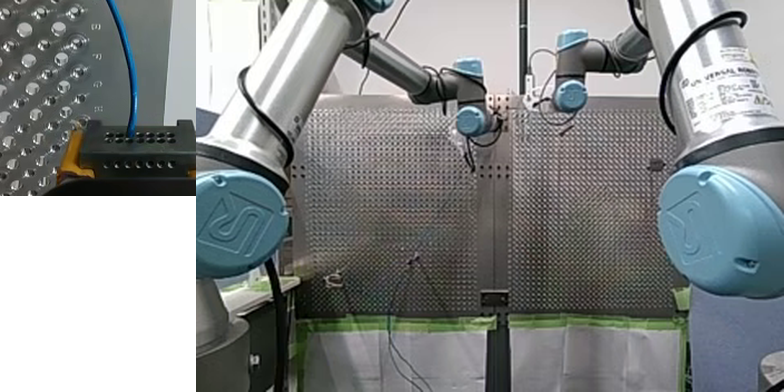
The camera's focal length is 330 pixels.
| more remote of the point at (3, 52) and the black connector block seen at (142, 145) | The point at (3, 52). |
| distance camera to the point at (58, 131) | 24.4 centimeters. |
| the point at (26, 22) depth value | 20.6 centimeters. |
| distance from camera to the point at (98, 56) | 22.0 centimeters. |
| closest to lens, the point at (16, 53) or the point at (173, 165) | The point at (173, 165). |
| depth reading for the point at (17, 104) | 23.0 centimeters. |
